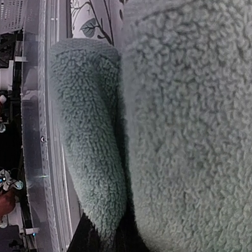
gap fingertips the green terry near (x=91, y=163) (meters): 0.038
